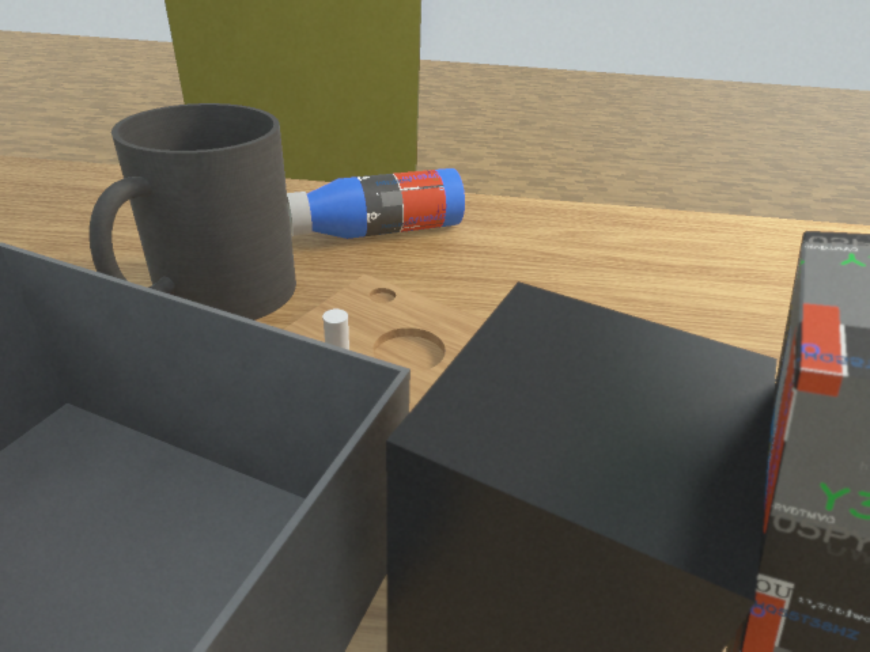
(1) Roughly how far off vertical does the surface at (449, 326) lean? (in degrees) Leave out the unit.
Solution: 90
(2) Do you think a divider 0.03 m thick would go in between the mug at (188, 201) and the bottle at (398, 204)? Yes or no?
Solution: no
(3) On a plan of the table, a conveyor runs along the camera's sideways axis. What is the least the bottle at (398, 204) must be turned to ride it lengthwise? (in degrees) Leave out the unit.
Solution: 20
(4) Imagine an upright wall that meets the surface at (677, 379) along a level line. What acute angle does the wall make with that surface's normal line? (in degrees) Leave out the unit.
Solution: 0
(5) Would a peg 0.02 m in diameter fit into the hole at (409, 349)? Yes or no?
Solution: yes
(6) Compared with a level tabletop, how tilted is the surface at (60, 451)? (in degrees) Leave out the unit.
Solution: 0
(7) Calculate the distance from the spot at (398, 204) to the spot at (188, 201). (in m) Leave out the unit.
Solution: 0.16
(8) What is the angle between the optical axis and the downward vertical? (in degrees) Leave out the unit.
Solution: 54
